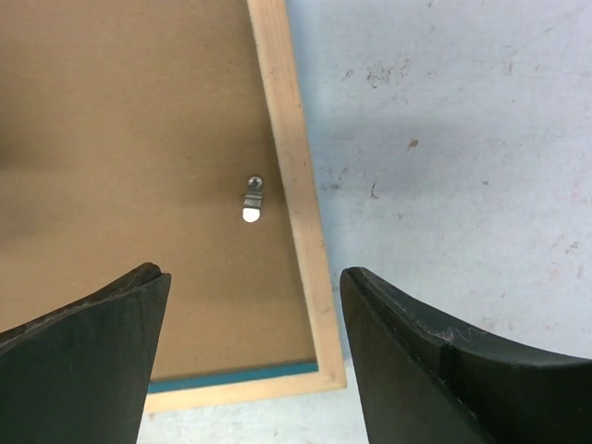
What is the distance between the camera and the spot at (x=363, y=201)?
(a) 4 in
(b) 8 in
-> b
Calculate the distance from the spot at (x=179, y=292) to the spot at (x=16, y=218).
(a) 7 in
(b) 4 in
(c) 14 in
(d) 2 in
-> b
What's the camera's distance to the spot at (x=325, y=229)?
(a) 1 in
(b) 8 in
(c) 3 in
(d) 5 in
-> b
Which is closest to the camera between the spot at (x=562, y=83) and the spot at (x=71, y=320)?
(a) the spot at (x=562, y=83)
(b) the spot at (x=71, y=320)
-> b
